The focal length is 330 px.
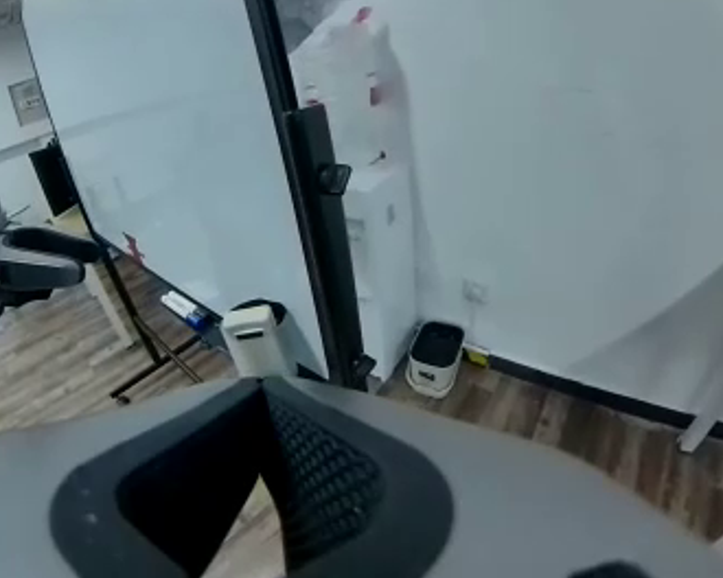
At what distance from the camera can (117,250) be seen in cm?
87.3

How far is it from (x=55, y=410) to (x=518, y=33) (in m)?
2.54

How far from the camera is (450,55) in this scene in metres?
0.87

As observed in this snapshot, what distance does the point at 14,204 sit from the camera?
2536mm

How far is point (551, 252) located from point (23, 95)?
17.247 ft

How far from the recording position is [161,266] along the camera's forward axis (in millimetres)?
621

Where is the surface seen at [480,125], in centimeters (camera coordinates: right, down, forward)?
(39.1, -48.1, 96.6)

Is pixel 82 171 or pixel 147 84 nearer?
pixel 147 84

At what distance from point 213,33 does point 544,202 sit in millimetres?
1057

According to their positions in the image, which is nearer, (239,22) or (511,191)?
(239,22)

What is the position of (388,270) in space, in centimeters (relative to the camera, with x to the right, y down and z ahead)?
(10.0, -6.6, 123.3)

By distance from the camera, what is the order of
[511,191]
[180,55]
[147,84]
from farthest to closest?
[511,191] > [147,84] > [180,55]

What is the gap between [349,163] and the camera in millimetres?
1100

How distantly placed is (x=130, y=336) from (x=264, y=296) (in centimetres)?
184.9

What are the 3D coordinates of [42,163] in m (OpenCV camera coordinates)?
(-2.122, -0.796, 1.436)

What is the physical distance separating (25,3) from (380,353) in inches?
72.52

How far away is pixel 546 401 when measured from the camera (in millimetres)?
1318

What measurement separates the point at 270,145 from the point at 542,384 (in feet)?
4.84

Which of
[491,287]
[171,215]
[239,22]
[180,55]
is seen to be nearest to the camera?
[239,22]

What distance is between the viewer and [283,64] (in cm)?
20.7

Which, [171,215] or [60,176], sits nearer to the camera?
[171,215]

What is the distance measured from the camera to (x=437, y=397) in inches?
54.38

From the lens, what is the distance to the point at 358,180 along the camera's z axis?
105.7 cm
